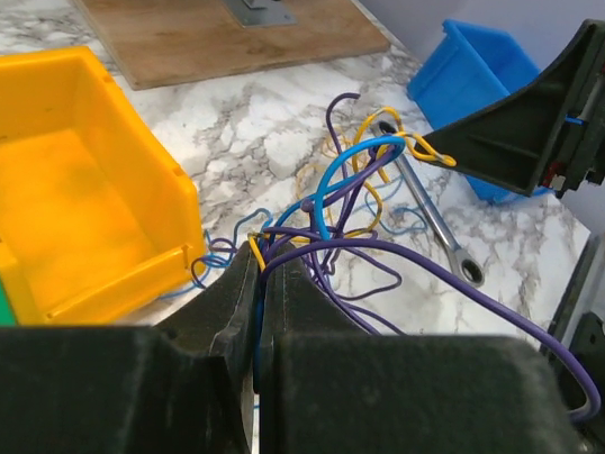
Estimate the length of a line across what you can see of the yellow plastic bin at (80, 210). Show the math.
Physical size ~ 18.0 cm
Edges: (0, 58), (135, 307)
Size in the image = sqrt((135 - 0)**2 + (307 - 58)**2) = 283 px
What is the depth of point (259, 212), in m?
0.40
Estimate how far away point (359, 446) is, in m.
0.03
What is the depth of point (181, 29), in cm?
48.4
